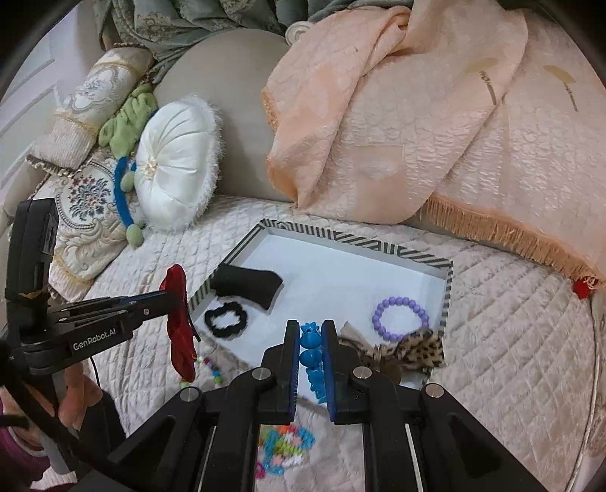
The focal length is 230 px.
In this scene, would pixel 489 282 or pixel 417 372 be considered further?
pixel 489 282

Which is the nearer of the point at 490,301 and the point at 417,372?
the point at 417,372

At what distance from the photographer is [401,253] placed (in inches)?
12.25

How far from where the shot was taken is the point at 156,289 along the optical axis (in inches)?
16.75

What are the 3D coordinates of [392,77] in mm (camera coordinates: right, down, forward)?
(138, -302, 256)

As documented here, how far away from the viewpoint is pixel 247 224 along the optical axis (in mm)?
502

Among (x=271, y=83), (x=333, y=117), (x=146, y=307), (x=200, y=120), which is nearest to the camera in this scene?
(x=146, y=307)

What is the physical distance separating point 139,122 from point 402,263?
0.957 metres

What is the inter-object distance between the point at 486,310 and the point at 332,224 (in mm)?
308

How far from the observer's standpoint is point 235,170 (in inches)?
22.66

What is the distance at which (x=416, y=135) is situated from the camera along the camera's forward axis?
26.5cm

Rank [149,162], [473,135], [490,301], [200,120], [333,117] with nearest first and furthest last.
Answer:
[473,135]
[490,301]
[333,117]
[200,120]
[149,162]

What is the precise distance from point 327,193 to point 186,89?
0.560 meters

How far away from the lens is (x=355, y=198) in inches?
15.43

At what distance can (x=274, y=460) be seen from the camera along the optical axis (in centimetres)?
17.7

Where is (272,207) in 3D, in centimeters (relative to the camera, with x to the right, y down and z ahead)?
(-7.8, -14.5, 54.3)

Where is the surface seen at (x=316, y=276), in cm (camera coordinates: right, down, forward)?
(1.7, 1.2, 35.1)

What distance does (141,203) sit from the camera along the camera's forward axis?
1.858 ft

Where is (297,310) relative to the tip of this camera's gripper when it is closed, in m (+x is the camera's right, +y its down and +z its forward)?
(-0.011, 0.021, 0.188)

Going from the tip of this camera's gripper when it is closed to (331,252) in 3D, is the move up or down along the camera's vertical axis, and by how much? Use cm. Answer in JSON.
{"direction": "up", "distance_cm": 6.2}

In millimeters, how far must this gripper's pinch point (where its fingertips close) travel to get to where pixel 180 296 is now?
131

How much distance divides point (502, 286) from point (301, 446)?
1.132ft

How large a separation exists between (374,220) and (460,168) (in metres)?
0.180

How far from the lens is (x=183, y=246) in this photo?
507mm

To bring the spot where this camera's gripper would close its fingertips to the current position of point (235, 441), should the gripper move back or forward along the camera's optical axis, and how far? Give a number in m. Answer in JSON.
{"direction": "back", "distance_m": 0.081}

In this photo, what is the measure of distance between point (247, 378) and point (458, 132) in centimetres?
34.3
